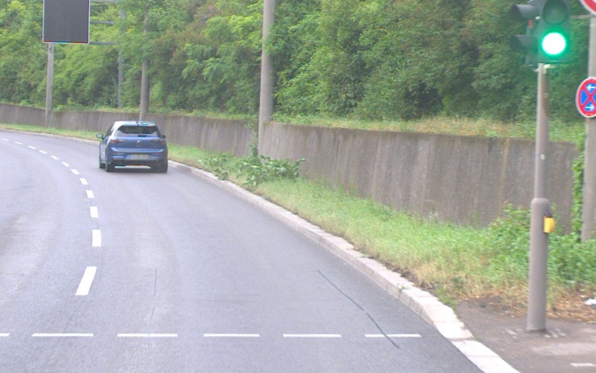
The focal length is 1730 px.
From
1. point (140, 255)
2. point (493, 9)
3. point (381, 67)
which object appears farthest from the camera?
point (381, 67)

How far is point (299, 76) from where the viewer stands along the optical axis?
48.4 m

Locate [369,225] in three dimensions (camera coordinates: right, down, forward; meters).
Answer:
(1.02, 0.54, 24.45)

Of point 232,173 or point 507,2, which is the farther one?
point 232,173

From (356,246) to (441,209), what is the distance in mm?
3913

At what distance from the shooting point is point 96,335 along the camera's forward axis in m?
14.7

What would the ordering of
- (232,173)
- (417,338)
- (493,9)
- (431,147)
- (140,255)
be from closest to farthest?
(417,338) → (140,255) → (493,9) → (431,147) → (232,173)

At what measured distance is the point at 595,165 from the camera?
18.5m

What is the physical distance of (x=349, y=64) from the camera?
4129cm

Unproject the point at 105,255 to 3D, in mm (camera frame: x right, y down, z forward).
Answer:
(-2492, 890, 22474)

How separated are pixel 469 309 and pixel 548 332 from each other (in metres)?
1.55

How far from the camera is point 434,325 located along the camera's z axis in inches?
623

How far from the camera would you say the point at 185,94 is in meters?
73.5

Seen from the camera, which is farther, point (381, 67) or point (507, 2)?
point (381, 67)

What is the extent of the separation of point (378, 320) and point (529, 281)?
1.79 meters

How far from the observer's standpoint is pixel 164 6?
246 feet

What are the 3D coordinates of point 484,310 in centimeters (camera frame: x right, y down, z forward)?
(174, 115, 1615)

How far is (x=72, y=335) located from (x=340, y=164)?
21.4 metres

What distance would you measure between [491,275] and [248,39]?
1352 inches

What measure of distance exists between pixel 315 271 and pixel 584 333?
6324mm

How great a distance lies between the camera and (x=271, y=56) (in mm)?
50315

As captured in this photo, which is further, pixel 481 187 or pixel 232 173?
pixel 232 173

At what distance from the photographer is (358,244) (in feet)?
76.9
